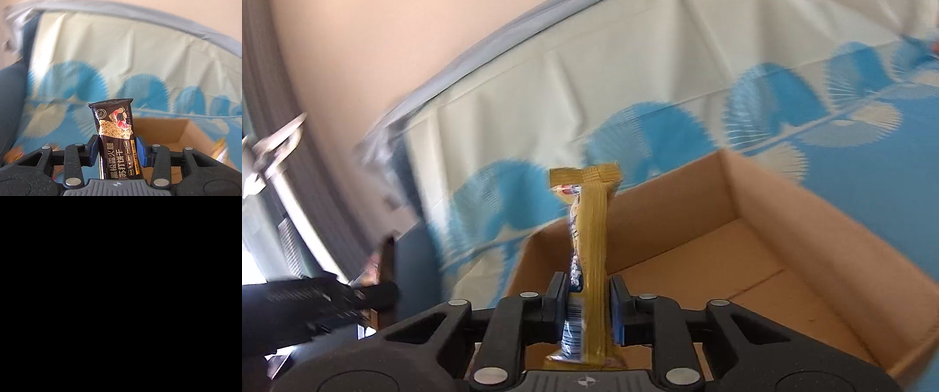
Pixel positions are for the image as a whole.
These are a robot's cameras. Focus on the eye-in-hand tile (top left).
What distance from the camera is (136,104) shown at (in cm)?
62.3

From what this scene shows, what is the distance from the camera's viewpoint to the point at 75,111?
0.53 meters

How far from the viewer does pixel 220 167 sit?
0.202 ft

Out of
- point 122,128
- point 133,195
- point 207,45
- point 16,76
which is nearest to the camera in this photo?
point 133,195

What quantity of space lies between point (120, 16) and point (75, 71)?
0.32m

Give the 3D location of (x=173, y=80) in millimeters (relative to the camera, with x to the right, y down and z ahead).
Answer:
(253, -85, 687)

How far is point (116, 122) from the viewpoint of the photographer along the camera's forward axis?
14.6 cm

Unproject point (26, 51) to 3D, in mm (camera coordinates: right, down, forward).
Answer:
(-395, -199, 512)

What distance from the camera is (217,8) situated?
2.533 ft

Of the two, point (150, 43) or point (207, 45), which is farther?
point (207, 45)

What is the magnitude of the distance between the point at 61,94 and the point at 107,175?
0.43 metres

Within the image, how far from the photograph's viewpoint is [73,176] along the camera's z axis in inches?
2.39

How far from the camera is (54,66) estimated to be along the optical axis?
19.70 inches

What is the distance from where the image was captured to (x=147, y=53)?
2.079ft

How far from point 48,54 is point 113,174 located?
52.0 centimetres

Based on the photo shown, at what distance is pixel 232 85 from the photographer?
0.83 metres

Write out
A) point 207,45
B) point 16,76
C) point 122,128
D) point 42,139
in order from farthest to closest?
1. point 207,45
2. point 16,76
3. point 42,139
4. point 122,128

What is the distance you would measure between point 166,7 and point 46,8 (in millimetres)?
650

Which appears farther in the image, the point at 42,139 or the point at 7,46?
the point at 7,46

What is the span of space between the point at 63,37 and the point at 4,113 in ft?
1.19

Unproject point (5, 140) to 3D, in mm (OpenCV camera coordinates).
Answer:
(-326, 119, 316)

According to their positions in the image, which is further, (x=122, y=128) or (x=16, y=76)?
(x=16, y=76)

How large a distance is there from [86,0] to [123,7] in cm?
18.1
